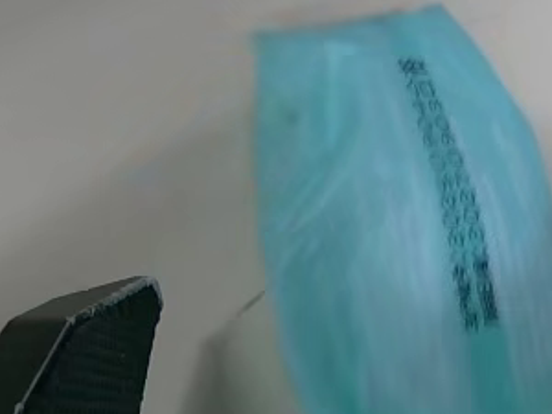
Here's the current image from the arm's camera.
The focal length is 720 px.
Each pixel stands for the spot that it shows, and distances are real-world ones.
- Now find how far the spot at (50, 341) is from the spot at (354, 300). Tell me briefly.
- Around 51 millimetres, point to point.
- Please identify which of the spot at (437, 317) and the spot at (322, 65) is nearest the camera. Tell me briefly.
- The spot at (437, 317), it seems.
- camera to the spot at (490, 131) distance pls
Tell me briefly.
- I'd say 123 millimetres.
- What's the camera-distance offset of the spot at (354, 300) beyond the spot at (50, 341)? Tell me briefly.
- 38 millimetres, approximately.
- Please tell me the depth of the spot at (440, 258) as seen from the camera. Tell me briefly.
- It's 110 millimetres away.
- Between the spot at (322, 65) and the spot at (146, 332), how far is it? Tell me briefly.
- Somewhere around 60 millimetres.
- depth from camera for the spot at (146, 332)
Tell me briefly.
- Close to 97 millimetres.
